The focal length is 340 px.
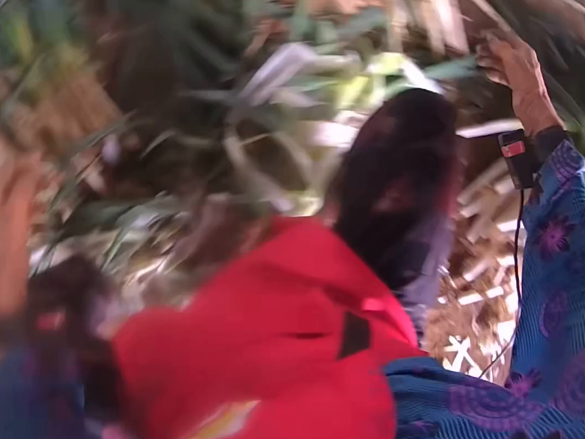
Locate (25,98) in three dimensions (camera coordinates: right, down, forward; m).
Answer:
(-0.579, -0.262, 0.546)

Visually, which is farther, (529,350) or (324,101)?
(324,101)

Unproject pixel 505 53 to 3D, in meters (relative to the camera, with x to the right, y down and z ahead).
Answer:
(0.300, -0.214, 0.361)

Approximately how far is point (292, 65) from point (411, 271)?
0.459 m

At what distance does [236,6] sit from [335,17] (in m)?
0.228

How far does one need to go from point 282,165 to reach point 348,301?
0.339 metres

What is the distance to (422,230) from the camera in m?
0.382

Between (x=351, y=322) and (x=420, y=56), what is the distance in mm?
757

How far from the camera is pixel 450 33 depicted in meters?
0.791

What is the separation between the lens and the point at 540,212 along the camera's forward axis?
0.356 meters

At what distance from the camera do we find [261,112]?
647mm

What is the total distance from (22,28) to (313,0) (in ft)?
2.414

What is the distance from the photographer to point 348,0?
680 mm

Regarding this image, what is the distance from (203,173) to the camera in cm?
72.7

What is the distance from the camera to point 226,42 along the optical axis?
26.43 inches

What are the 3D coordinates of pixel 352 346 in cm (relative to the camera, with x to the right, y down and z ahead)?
(6.3, 12.9, 32.8)

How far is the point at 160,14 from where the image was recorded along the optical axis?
2.275 ft

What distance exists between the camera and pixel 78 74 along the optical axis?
2.052ft

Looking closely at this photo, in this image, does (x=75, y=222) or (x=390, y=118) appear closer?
(x=390, y=118)

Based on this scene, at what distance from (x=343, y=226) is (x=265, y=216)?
245mm
